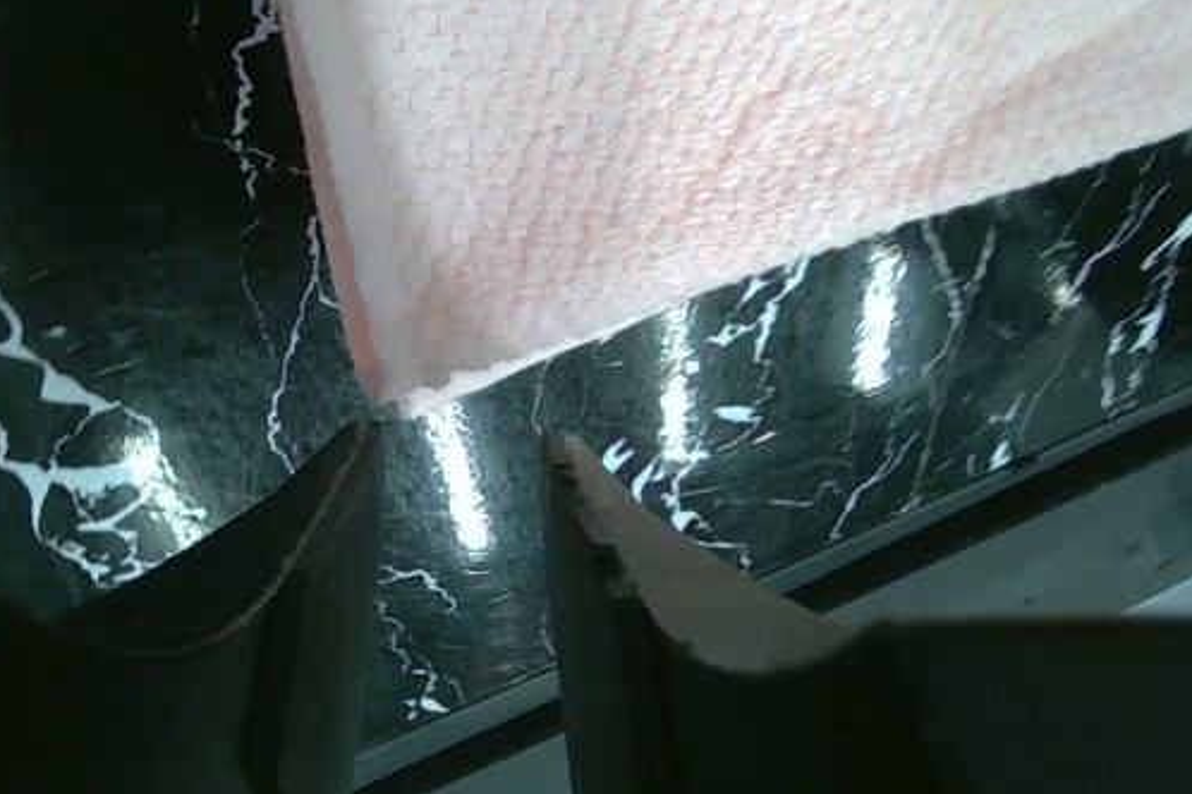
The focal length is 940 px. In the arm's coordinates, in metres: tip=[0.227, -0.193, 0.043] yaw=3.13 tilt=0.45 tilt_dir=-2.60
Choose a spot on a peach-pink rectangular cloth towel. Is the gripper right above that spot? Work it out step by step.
Peach-pink rectangular cloth towel: at (652, 22)
Where the gripper would land: (394, 332)
Error right in the image: about 0.035 m
Error up in the image: about 0.059 m
Image right, in the arm's axes = (cos(yaw), sin(yaw)) = (cos(3.13), sin(3.13)) = (-1.000, 0.012)
Image up, in the arm's axes = (-sin(yaw), cos(yaw)) = (-0.012, -1.000)
Move = error right * image right + error up * image up = 0.035 * (-1.000, 0.012) + 0.059 * (-0.012, -1.000) = (-0.036, -0.059) m
New position = tip + move = (0.227, -0.193) + (-0.036, -0.059) = (0.191, -0.252) m
Distance to move = sqrt((-0.036)^2 + (-0.059)^2) = 0.069 m
Lined up (within 0.02 m)? 0.069 >= 0.02, so no
